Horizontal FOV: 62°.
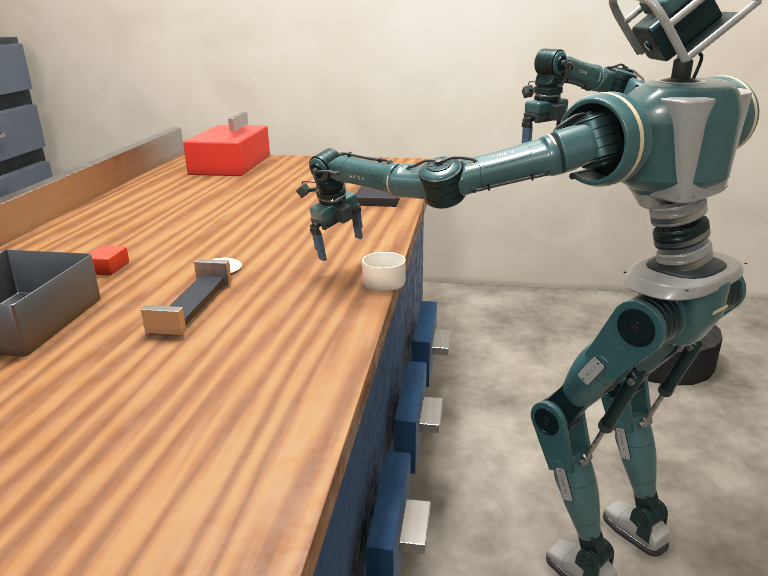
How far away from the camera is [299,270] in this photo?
5.173 ft

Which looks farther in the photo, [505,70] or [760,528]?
[505,70]

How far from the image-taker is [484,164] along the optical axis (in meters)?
1.238

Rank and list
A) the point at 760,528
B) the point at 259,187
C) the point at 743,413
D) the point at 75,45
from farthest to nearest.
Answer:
the point at 75,45 → the point at 743,413 → the point at 259,187 → the point at 760,528

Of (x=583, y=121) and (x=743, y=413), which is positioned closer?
(x=583, y=121)

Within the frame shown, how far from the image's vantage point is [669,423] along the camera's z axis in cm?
238.8

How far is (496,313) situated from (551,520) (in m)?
1.406

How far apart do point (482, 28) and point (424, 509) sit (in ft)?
7.622

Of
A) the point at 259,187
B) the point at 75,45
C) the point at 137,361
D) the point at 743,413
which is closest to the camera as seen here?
the point at 137,361

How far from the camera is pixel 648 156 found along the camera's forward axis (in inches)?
50.25

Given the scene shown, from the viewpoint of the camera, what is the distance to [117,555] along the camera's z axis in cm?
77.3

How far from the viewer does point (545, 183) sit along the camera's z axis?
10.743 feet

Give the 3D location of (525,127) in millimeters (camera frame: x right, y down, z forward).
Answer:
(346, -392, 1563)

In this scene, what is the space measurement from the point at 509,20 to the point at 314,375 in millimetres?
2430

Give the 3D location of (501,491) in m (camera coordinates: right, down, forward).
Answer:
(0.380, 0.658, 2.071)

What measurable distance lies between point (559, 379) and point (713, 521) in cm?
84.2

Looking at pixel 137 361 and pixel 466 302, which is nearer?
pixel 137 361

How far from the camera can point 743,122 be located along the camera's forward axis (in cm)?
132.9

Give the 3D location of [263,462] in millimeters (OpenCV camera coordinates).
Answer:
(-174, 252, 925)

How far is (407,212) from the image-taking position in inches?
78.40

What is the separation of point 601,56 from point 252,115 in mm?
1755

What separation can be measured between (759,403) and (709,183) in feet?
5.234

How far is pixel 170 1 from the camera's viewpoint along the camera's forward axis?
3184 mm
